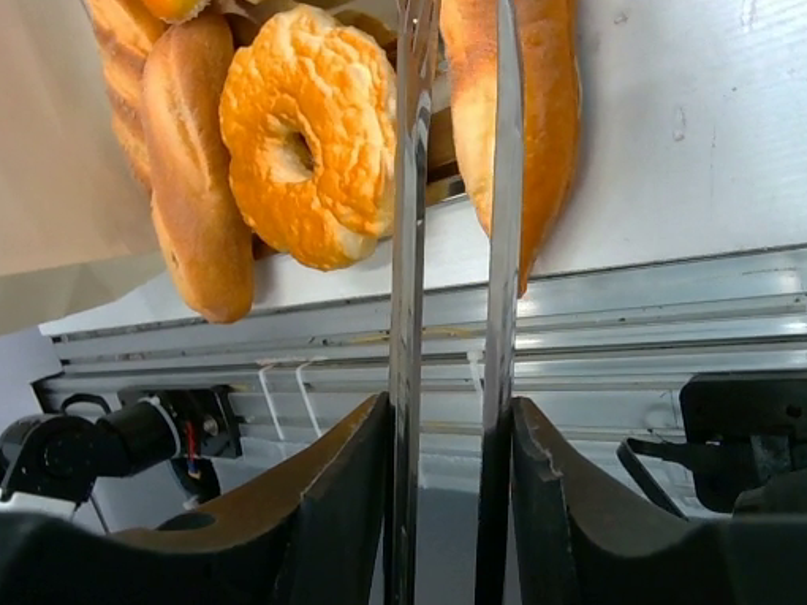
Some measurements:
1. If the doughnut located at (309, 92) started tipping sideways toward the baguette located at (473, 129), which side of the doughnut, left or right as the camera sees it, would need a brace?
right
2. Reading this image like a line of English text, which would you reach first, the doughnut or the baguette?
the doughnut
